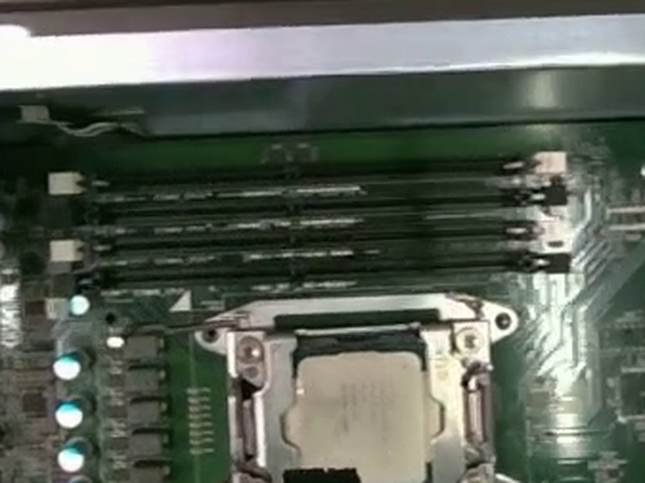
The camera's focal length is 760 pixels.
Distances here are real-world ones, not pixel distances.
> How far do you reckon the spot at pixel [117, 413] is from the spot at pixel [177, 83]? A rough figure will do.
172 mm.
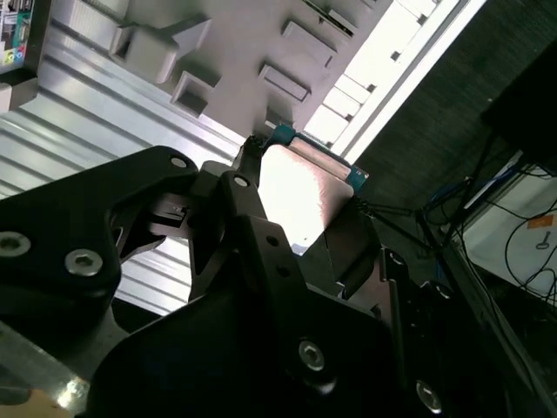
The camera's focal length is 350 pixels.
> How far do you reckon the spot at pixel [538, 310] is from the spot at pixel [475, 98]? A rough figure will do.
1098 mm.
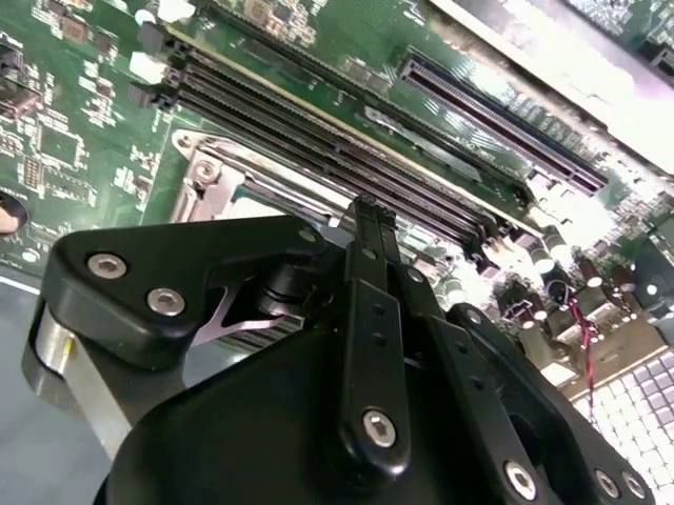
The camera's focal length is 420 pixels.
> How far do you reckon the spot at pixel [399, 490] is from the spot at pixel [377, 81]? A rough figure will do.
127 mm.
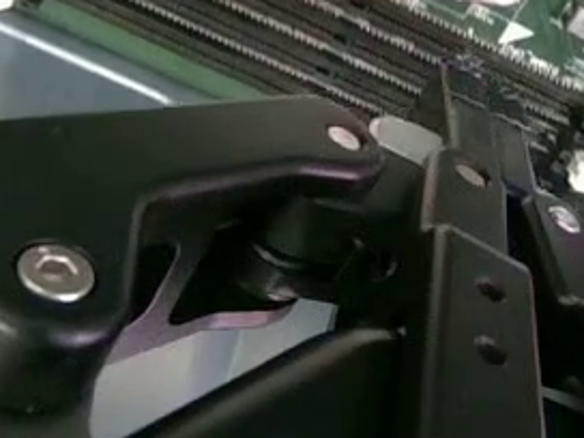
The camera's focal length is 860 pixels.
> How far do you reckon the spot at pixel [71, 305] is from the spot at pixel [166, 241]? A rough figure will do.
22 mm.
